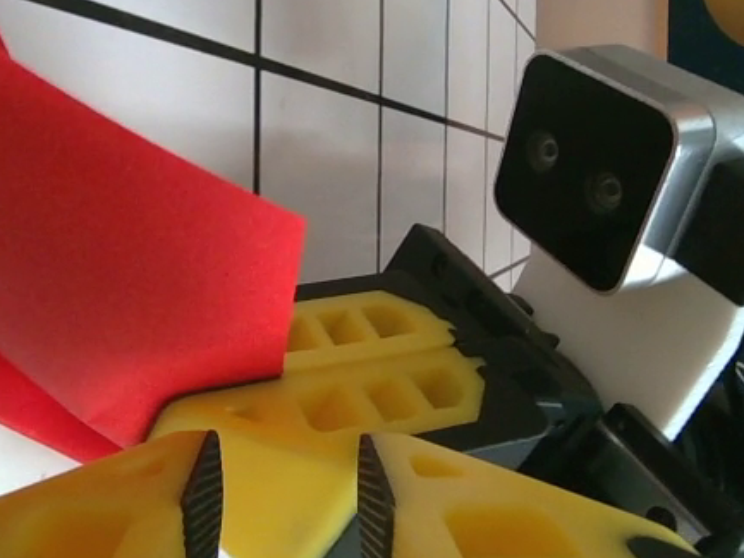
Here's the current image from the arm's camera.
Query: Would the hand remain short of the red paper at <121, 272> following a 5 cm forward move along its axis?
Result: No
Query: What's the left-right and up-down distance between where the gripper is pointing and the red paper at <121, 272>, in cm?
Result: Left 2.6 cm / up 1.8 cm
